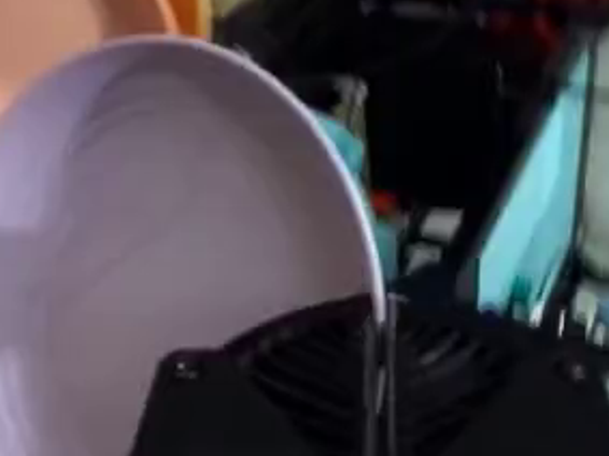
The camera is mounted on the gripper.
1. Depth to point (323, 89), please. Roughly is fine.
about 2.3 metres
2. How much distance separates the camera from point (390, 5)? Roughly is fine.
about 2.6 metres
3. How far does the camera sit from point (554, 37)? Roughly is fine.
about 2.2 metres
4. Point (302, 16) is how far from the camera? Roughly is fine.
about 2.3 metres
5. I'm trying to figure out if point (7, 26) or point (564, 76) is closer to the camera. Which?
point (7, 26)
